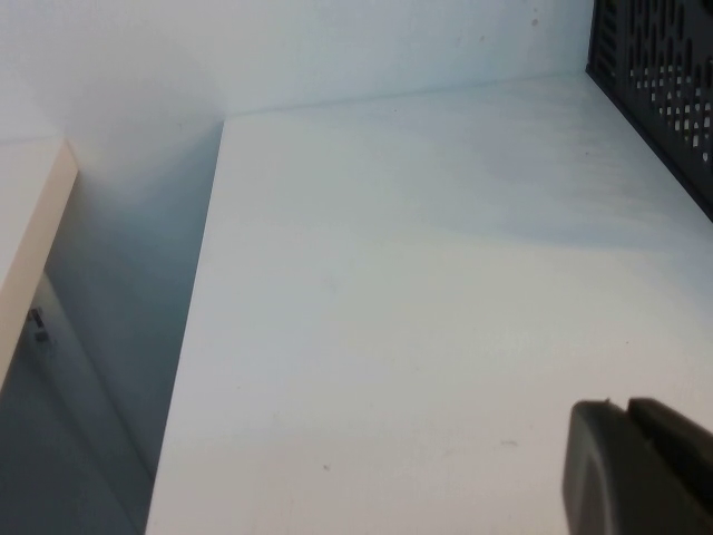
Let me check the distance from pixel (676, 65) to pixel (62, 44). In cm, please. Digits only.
46.6
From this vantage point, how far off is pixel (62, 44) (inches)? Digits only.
21.7
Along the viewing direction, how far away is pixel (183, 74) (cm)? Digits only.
58.0
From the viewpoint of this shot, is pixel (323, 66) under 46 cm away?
no
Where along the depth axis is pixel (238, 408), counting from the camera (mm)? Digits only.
340
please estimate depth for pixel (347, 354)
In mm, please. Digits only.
362
